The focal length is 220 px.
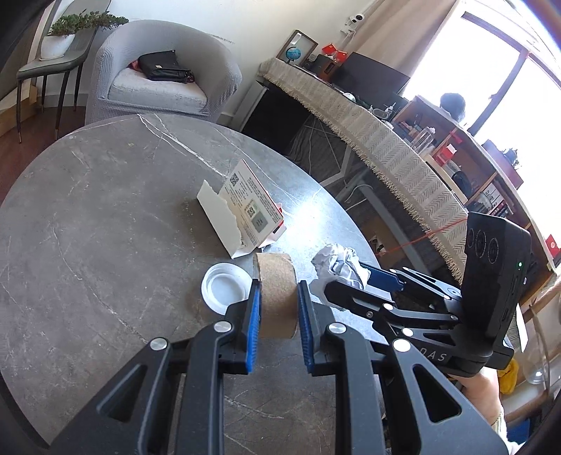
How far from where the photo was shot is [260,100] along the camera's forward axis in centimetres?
126.6

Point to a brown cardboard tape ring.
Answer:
(275,293)

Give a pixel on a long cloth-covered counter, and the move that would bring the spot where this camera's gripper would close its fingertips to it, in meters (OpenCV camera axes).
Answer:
(368, 133), offset (0.381, -0.453, 0.657)

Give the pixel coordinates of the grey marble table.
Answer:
(87,209)

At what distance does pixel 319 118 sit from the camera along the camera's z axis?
97.1 centimetres

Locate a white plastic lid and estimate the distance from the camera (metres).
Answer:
(226,287), 0.158 metres

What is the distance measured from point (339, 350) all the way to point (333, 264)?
0.093 meters

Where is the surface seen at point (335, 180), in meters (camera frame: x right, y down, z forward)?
(0.336, -0.304, 1.216)

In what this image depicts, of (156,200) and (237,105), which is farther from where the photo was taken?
(237,105)

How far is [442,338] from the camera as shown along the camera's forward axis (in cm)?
9.1

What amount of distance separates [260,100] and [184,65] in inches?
22.79

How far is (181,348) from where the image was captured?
7.1 cm

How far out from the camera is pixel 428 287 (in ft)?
0.518

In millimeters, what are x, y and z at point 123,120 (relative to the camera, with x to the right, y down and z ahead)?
(-211, -151, 206)

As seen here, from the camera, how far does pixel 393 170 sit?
0.722 metres

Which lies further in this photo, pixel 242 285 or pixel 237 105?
pixel 237 105

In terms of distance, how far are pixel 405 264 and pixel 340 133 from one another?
0.726 m

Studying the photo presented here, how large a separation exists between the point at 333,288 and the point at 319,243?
121 mm

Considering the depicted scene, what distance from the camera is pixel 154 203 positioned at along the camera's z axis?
0.551 feet

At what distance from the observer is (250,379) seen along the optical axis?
120 mm

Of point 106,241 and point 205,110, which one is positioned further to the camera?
point 205,110
